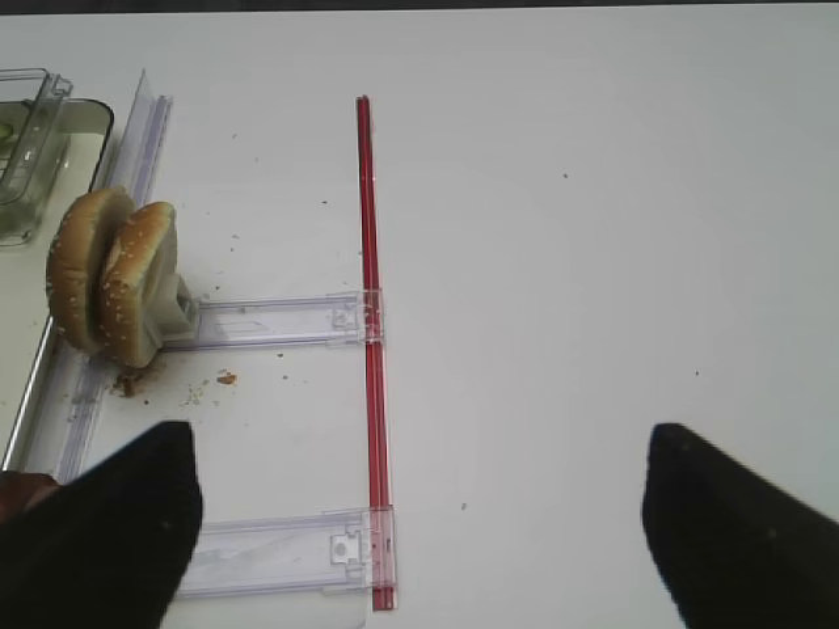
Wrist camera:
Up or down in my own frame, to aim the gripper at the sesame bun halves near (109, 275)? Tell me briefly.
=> The gripper should go down.
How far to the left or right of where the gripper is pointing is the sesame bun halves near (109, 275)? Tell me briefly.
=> Estimate: 0.154 m left.
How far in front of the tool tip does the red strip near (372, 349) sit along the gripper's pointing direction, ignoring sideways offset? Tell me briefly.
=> I'd say 0.256 m.
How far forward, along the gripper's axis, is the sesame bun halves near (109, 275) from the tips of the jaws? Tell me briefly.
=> 0.203 m ahead.
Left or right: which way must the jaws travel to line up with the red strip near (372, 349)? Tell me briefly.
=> Pretty sure it's left.
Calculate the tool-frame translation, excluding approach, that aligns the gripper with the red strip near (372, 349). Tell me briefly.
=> Go 0.029 m left and 0.102 m down.
